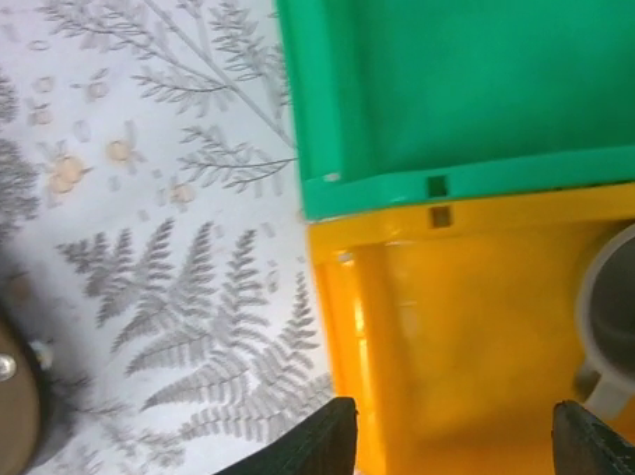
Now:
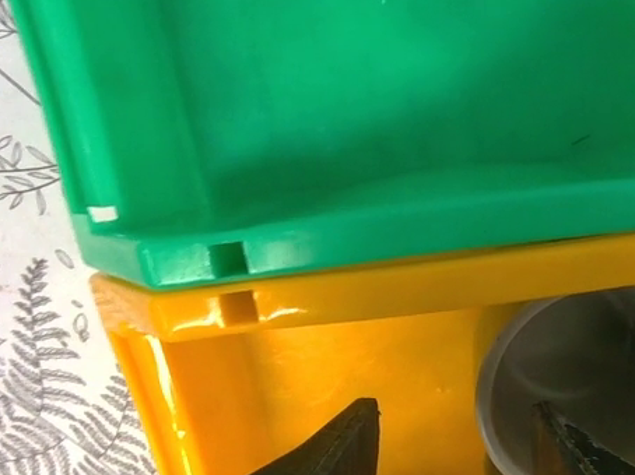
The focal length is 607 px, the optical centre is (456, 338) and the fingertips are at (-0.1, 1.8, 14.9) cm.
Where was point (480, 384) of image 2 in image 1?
[581, 299]
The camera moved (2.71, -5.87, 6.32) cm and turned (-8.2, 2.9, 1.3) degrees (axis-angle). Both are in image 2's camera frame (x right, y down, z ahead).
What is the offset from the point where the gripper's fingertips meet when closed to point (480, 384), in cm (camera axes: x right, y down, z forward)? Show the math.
Same point in image 1: (581, 299)
Lens distortion: small
With the camera's turn undone = (581, 299) rotated by (8.2, -2.9, -1.3) degrees = (549, 209)
Parallax in y = 209 − 384 = -175 px
Pixels from centre = 209 − 338 = -129 px
Depth = (focal length × move down − pixels from centre × move ahead) / parallax = (607 × (-5.87) − (-129) × 6.32) / (-175) = (-3563.09 − (-815.28)) / (-175) = -2747.81 / (-175) = 15.7 cm
Right of the camera = (x − centre x) × depth / focal length = (480 − 456) × 15.7 / 607 = 0.6 cm
Down from the camera = (y − centre y) × depth / focal length = (384 − 338) × 15.7 / 607 = 1.2 cm
From the fingertips = (right, down, depth) − fingertips = (0.6, 1.2, 15.7) − (-0.1, 1.8, 14.9) = (0.7, -0.6, 0.8) cm
Would the fingertips close on that exact spot? maybe
